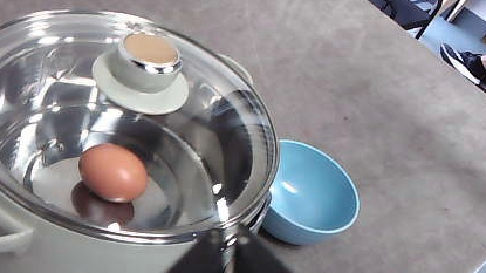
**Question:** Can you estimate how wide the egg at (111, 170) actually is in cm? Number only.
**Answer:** 5.8

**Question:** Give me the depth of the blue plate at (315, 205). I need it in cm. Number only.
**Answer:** 55.8

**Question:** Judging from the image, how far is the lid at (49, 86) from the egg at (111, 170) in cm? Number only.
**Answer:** 9.9

